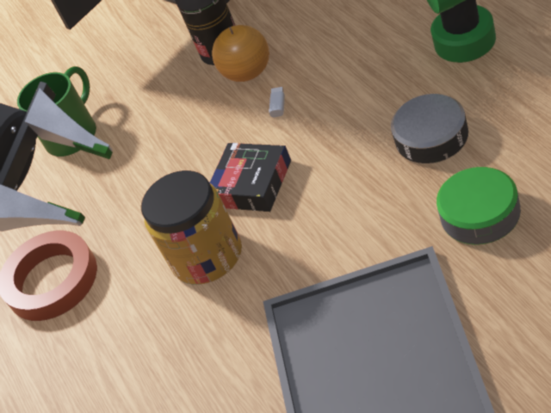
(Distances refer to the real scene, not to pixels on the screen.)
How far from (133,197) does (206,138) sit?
0.394 feet

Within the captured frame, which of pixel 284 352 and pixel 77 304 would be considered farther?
pixel 77 304

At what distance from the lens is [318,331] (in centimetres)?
110.4

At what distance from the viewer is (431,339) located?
3.474ft

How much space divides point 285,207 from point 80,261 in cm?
24.5

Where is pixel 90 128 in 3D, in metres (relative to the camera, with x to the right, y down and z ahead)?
(-0.243, -0.103, 1.408)

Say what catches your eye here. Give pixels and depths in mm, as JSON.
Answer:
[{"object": "jar", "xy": [191, 227], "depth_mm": 1128}, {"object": "box", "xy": [250, 175], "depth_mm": 1244}]

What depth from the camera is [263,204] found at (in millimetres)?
1228

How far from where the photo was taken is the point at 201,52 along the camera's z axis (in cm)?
143.0

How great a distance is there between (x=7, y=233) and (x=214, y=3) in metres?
0.39

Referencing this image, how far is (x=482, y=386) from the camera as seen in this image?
100.0cm

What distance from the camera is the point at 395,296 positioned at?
1.10m

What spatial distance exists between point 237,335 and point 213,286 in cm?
7.6

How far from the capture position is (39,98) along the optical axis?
2.723ft

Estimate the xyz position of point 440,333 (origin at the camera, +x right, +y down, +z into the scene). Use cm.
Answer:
(16.3, 12.6, 106.1)

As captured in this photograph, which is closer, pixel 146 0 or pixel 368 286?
pixel 368 286

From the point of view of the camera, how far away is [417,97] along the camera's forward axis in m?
1.24

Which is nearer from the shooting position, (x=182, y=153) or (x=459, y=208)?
(x=459, y=208)
